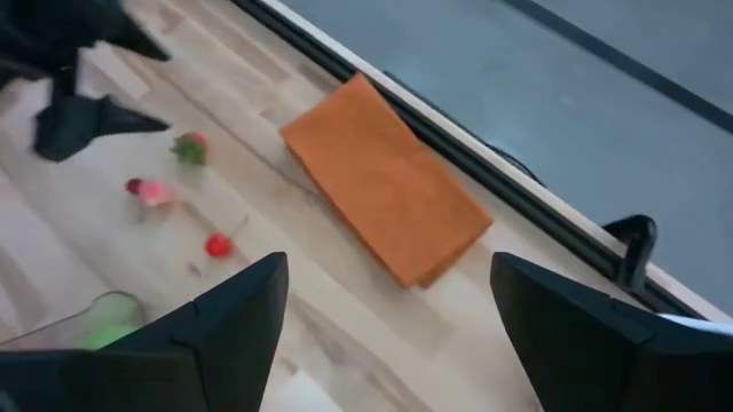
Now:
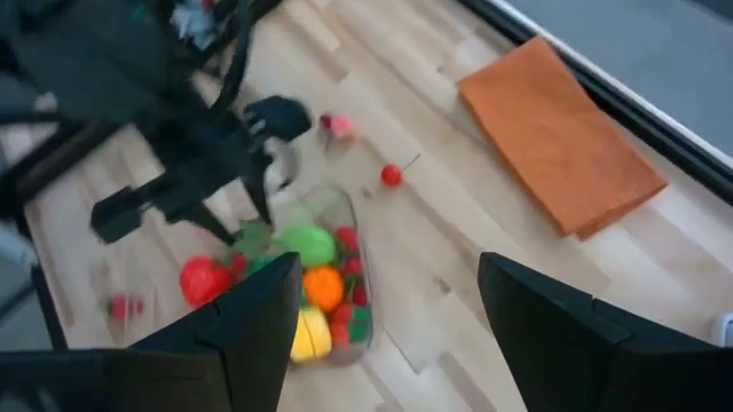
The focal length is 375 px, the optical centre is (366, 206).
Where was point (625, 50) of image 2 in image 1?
[475, 56]
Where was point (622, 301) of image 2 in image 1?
[467, 347]
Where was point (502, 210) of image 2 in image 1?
[343, 267]
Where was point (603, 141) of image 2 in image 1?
[432, 181]
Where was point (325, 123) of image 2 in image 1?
[135, 188]
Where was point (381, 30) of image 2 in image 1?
[196, 70]
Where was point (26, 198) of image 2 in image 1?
out of view
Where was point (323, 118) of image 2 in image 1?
[132, 183]
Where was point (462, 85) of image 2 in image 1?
[287, 132]
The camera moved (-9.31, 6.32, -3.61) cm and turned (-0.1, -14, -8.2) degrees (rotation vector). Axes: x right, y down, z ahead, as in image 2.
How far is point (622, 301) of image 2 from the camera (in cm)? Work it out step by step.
In image 1: (467, 347)
Lens distortion: small
Without the rotation = (467, 347) rotated by (0.1, 14, 8.2) degrees = (550, 381)
Shift in y = 381 - 301 = 80 px
Pixels from centre = 381 - 206 = 175 px
Depth = (focal length × move down - pixels from centre × move ahead) / shift = (375 × 6.32 - 175 × (-3.61)) / 80 = (2370 - (-631.75)) / 80 = 3001.75 / 80 = 37.5 cm
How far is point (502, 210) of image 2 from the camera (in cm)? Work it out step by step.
In image 1: (343, 267)
Lens distortion: small
Without the rotation = (343, 267) rotated by (0.1, 14, 8.2) degrees = (426, 270)
Shift in x = 426 - 502 = -76 px
Pixels from centre = 426 - 366 = 60 px
Depth = (focal length × move right - pixels from centre × move ahead) / shift = (375 × (-9.31) - 60 × (-3.61)) / (-76) = (-3491.25 - (-216.6)) / (-76) = -3274.65 / (-76) = 43.1 cm
